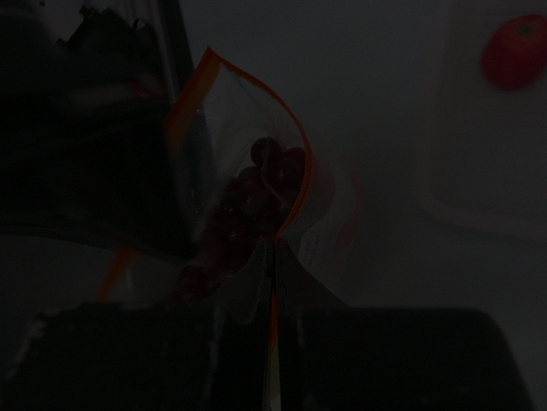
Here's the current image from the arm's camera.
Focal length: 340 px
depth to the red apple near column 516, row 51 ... 324 mm.
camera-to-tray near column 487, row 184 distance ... 362 mm.
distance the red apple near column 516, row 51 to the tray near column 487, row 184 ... 133 mm.
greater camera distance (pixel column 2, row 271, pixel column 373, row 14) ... Pixel column 2, row 271.
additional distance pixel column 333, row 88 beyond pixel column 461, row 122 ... 58 mm.
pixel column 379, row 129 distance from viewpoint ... 412 mm.
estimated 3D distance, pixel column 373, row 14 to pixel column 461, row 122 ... 189 mm.
